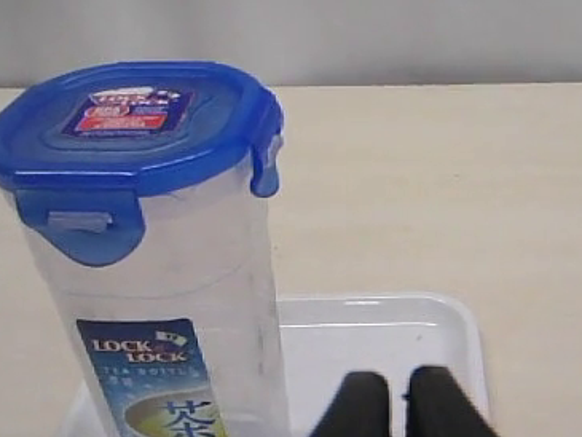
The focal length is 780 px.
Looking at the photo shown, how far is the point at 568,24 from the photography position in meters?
0.66

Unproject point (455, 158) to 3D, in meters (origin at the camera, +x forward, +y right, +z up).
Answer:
(0.578, 0.122, 0.045)

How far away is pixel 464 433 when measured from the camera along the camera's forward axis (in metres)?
0.09

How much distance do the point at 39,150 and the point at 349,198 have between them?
0.34 m

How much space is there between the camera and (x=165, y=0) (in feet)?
2.33

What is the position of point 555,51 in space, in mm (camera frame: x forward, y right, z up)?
(675, 231, 146)

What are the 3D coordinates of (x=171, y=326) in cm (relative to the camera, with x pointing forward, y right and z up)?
(25.8, -3.8, -3.5)

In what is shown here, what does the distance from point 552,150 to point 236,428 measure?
374 millimetres

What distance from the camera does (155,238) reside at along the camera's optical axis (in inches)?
9.15

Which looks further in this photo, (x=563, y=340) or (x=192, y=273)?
(x=563, y=340)

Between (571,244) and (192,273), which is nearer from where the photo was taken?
(192,273)

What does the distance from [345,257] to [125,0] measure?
359mm

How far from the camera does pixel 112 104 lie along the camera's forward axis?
0.829 feet

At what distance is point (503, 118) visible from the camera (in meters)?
0.62

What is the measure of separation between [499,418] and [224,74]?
213 mm

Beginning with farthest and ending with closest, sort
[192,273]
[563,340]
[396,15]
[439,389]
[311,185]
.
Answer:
[396,15] → [311,185] → [563,340] → [192,273] → [439,389]

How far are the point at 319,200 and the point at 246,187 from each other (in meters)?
0.31

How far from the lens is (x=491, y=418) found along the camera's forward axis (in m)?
0.37

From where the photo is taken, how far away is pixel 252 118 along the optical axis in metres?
0.24

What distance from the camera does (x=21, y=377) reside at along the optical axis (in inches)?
16.90

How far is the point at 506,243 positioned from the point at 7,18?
0.51m

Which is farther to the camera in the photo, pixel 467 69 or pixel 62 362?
pixel 467 69

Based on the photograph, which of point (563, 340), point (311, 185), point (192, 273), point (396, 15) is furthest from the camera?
point (396, 15)
